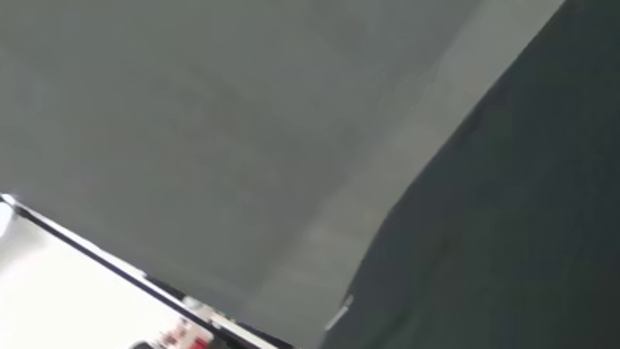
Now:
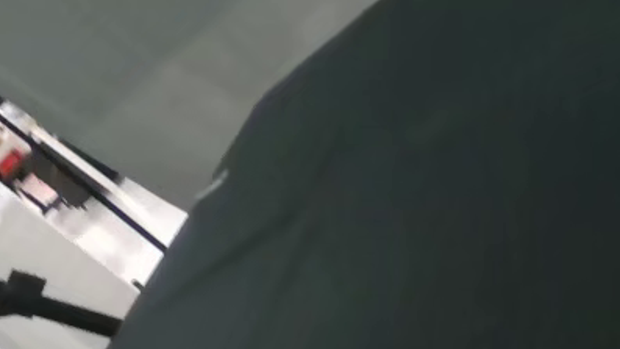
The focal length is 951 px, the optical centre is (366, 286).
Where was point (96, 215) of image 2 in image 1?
out of view
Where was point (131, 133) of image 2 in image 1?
[289, 297]
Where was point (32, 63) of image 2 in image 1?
[191, 247]
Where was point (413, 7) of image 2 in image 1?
[511, 92]
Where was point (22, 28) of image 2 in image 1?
[179, 216]
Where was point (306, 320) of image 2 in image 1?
out of view
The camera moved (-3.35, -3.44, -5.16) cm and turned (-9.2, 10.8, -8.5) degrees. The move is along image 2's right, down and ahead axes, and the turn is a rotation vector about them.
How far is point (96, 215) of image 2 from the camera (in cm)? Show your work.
Match in image 1: out of view, so can't triangulate
Estimated depth ≈ 559.5 cm
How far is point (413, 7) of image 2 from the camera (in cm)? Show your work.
Match in image 1: (511, 92)
Lens distortion: small
Without the rotation = (511, 92) rotated by (9.2, -10.8, 8.5) degrees = (373, -58)
Shift in y = -58 - 7 = -65 px
Pixels from centre = -58 - 286 = -344 px
Depth = (focal length * move down - pixels from centre * move ahead) / shift = (951 * (-3.44) - (-344) * (-5.16)) / (-65) = (-3271.44 - 1775.04) / (-65) = -5046.48 / (-65) = 77.6 cm
